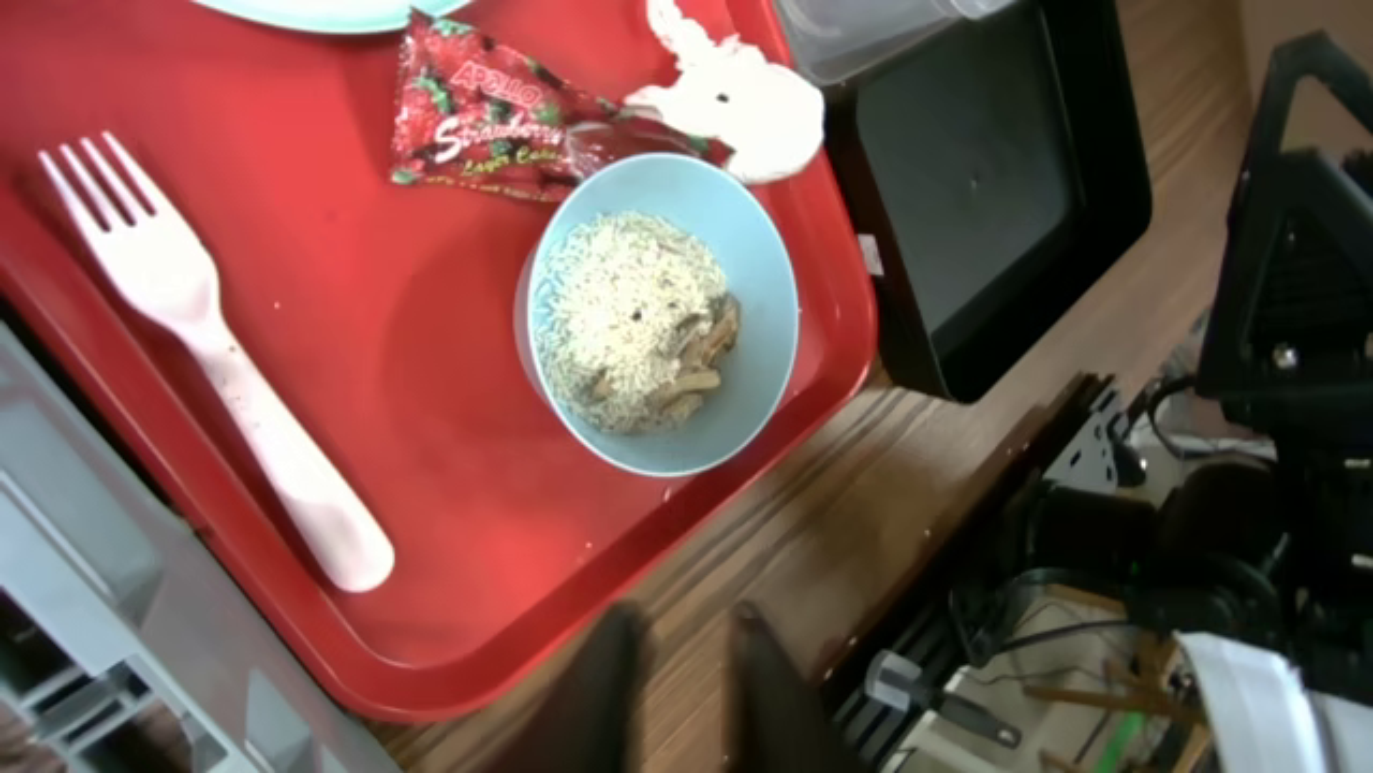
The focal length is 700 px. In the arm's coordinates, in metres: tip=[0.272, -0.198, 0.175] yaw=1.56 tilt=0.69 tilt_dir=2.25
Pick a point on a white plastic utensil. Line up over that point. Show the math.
White plastic utensil: pixel (144, 245)
Spot straight below the gripper: (407, 462)
Gap right in the image ≈ -0.075 m
Gap up in the image ≈ 0.070 m
Image right, in the arm's axes = (cos(yaw), sin(yaw)) = (cos(1.56), sin(1.56)) = (0.011, 1.000)
Image up, in the arm's axes = (-sin(yaw), cos(yaw)) = (-1.000, 0.011)
Move = gap right × image right + gap up × image up = -0.075 × (0.011, 1.000) + 0.070 × (-1.000, 0.011) = (-0.071, -0.074) m
Goal = tip + move = (0.272, -0.198) + (-0.071, -0.074) = (0.201, -0.272) m
Distance to move = √((-0.071)² + (-0.074)²) = 0.103 m
Lined up already (within 0.02 m)? 0.103 ≥ 0.02, so no
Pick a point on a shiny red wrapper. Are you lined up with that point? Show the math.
Shiny red wrapper: pixel (503, 132)
Spot straight below the gripper: (407, 462)
Gap right in the image ≈ 0.032 m
Gap up in the image ≈ 0.121 m
Image right, in the arm's axes = (cos(yaw), sin(yaw)) = (cos(1.56), sin(1.56)) = (0.011, 1.000)
Image up, in the arm's axes = (-sin(yaw), cos(yaw)) = (-1.000, 0.011)
Move = gap right × image right + gap up × image up = 0.032 × (0.011, 1.000) + 0.121 × (-1.000, 0.011) = (-0.121, 0.033) m
Goal = tip + move = (0.272, -0.198) + (-0.121, 0.033) = (0.151, -0.165) m
Distance to move = √((-0.121)² + 0.033²) = 0.125 m
Lined up (within 0.02 m)? 0.125 ≥ 0.02, so no
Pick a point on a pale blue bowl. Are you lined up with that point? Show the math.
Pale blue bowl: pixel (670, 185)
Spot straight below the gripper: (407, 462)
Gap right in the image ≈ 0.092 m
Gap up in the image ≈ 0.106 m
Image right, in the arm's axes = (cos(yaw), sin(yaw)) = (cos(1.56), sin(1.56)) = (0.011, 1.000)
Image up, in the arm's axes = (-sin(yaw), cos(yaw)) = (-1.000, 0.011)
Move = gap right × image right + gap up × image up = 0.092 × (0.011, 1.000) + 0.106 × (-1.000, 0.011) = (-0.105, 0.093) m
Goal = tip + move = (0.272, -0.198) + (-0.105, 0.093) = (0.167, -0.105) m
Distance to move = √((-0.105)² + 0.093²) = 0.140 m
Lined up (within 0.02 m)? 0.140 ≥ 0.02, so no
